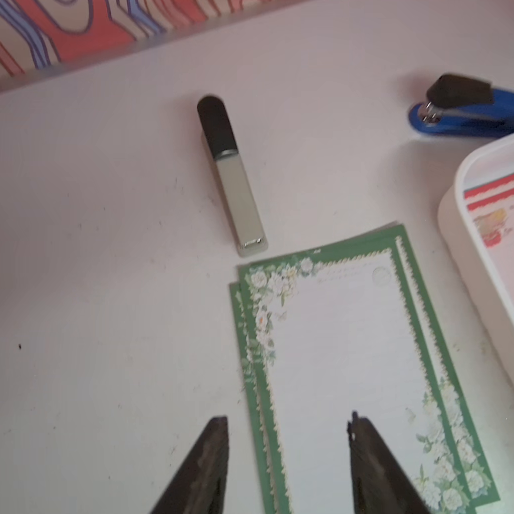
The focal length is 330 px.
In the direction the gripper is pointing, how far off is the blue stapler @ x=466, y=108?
33 cm
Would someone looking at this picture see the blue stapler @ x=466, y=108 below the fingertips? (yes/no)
No
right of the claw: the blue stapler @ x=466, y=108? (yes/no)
Yes
